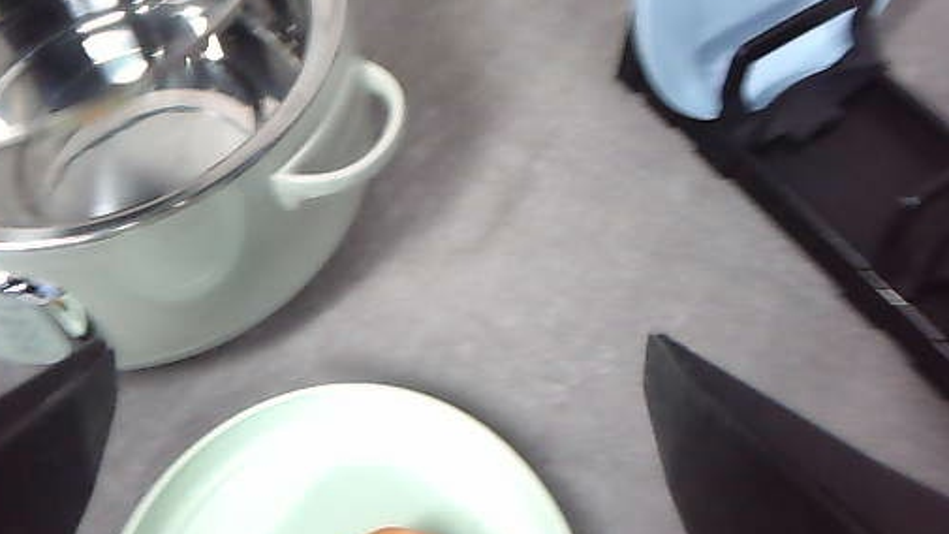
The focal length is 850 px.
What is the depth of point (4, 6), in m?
0.464
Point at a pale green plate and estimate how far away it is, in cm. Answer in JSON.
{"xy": [324, 465], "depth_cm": 39.2}
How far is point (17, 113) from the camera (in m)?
0.477
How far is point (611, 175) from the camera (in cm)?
48.2
